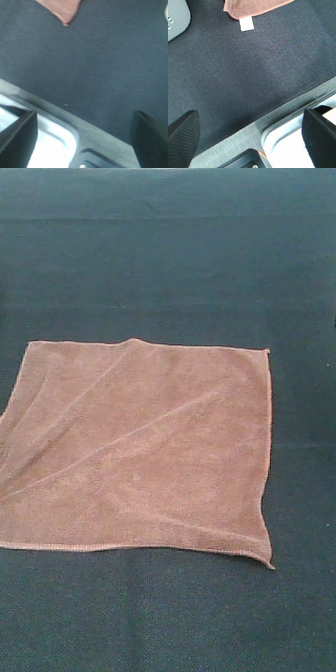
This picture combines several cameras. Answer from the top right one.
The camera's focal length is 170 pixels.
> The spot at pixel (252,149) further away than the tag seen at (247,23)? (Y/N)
N.
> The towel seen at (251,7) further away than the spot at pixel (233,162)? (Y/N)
Y.
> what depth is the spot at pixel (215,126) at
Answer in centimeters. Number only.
32.4
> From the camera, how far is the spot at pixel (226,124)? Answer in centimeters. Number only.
32.5
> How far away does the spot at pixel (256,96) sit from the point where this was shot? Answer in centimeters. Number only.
33.5
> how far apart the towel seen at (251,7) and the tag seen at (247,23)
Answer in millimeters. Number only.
38
